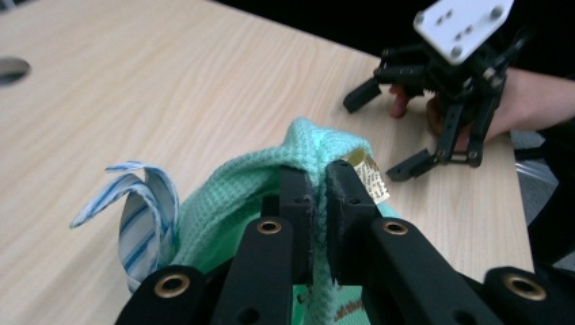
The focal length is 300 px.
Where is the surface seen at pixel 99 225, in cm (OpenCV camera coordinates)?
(-13.5, 4.5, 21.0)

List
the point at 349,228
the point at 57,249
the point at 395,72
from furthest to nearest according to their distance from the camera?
the point at 395,72 > the point at 57,249 > the point at 349,228

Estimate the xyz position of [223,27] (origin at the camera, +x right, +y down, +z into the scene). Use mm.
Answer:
(-86, -179, 389)

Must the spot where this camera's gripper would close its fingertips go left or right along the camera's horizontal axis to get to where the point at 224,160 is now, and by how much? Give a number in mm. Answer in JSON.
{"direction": "left", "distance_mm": 66}

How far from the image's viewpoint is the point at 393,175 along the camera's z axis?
0.258 metres

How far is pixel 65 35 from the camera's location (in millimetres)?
333

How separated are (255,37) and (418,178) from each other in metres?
0.268

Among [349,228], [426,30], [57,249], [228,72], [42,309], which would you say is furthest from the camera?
[228,72]

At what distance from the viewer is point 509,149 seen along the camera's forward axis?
12.86 inches

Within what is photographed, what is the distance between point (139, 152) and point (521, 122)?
0.342 m

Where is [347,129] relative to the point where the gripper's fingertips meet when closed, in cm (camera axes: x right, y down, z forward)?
(5.3, -4.2, 19.5)

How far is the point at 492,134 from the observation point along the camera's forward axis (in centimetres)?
26.1

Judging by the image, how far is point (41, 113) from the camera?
0.862ft

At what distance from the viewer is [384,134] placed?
312mm

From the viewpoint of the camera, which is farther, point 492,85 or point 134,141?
point 134,141

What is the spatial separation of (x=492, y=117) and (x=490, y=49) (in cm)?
6.3

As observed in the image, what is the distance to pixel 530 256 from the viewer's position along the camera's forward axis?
0.249 metres

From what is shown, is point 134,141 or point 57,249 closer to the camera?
point 57,249

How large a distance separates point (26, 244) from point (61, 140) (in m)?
0.093

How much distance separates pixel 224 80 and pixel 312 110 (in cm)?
10.3

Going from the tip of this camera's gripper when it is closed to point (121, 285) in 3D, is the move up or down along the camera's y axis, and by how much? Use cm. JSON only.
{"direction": "down", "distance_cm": 7.2}

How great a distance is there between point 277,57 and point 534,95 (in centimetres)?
26.6

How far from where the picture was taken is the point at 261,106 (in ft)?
1.017

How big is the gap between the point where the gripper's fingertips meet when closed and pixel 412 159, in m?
0.168

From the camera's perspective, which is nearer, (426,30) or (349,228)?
(349,228)

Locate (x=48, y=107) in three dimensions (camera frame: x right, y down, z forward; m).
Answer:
(-0.219, -0.051, 0.267)

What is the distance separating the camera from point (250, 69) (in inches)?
13.55
